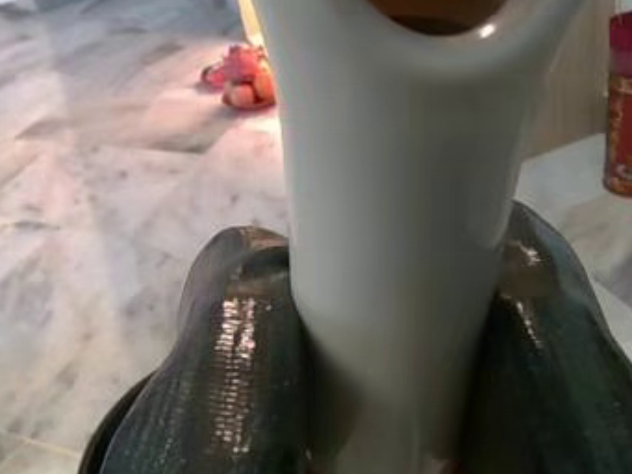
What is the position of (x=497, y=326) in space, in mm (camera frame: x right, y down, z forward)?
(19, 9, 78)

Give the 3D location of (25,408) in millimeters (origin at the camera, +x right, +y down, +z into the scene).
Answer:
(-441, 259, 1155)

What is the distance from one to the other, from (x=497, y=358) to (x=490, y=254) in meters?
0.012

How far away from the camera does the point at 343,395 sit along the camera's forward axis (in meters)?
0.076

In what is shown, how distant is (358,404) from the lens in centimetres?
7.6

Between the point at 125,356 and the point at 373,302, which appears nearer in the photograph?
the point at 373,302

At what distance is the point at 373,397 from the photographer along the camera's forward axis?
0.076 m

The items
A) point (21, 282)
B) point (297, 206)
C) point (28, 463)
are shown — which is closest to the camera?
point (297, 206)

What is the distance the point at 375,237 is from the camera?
65 mm

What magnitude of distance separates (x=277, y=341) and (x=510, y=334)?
2.4cm

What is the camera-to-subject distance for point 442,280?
68 mm

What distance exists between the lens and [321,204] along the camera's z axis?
0.065 meters

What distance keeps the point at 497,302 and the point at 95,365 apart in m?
1.196

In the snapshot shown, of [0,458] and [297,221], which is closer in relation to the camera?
[297,221]

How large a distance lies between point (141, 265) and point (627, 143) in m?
0.874

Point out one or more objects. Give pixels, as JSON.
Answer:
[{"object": "cream broom handle", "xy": [414, 132]}]

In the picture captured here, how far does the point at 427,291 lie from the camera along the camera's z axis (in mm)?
69

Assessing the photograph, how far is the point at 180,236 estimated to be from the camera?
1.440 metres
